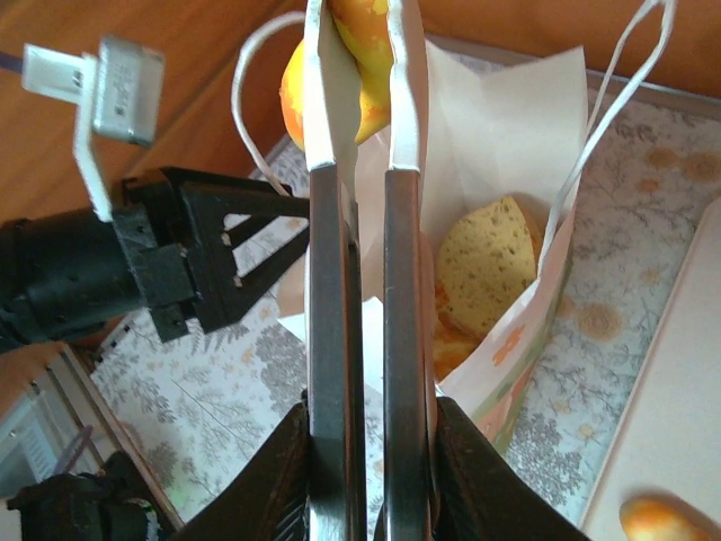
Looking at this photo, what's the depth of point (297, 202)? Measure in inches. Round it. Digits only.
9
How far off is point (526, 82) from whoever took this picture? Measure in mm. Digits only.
263
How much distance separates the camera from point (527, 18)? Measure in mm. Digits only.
576
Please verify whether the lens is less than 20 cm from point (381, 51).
yes
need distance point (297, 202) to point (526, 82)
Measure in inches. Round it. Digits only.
6
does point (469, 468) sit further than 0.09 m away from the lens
no
